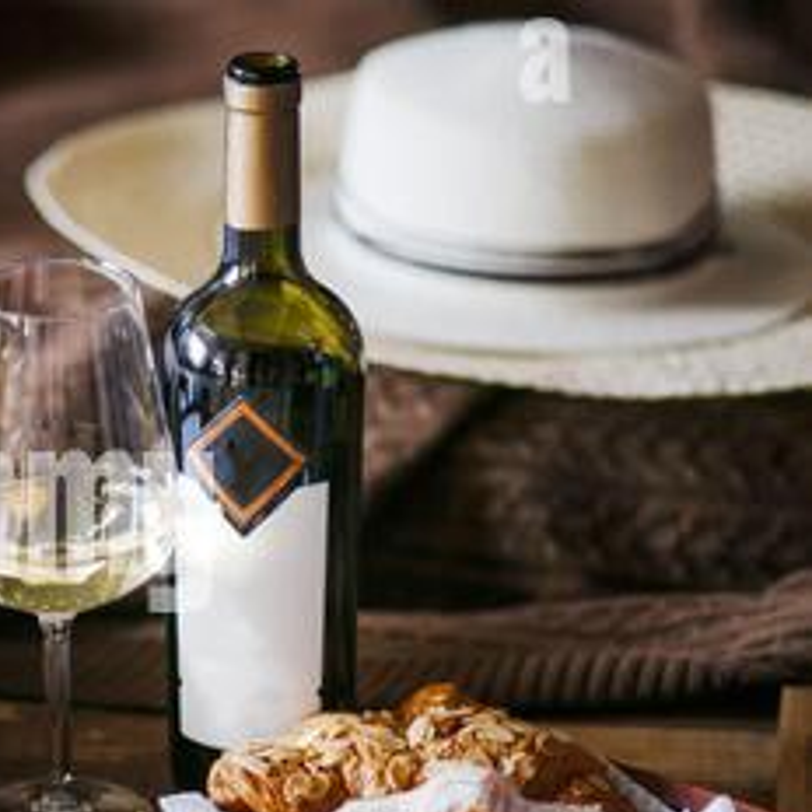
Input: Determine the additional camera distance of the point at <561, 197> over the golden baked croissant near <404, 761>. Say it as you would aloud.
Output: forty-nine centimetres
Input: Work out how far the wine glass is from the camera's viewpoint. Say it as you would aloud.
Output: one hundred seventy-three centimetres
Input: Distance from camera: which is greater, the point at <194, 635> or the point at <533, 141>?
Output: the point at <533, 141>
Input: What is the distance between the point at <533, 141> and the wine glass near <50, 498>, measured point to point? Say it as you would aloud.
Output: fifty-six centimetres
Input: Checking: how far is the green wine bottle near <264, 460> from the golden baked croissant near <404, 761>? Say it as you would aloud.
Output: thirteen centimetres
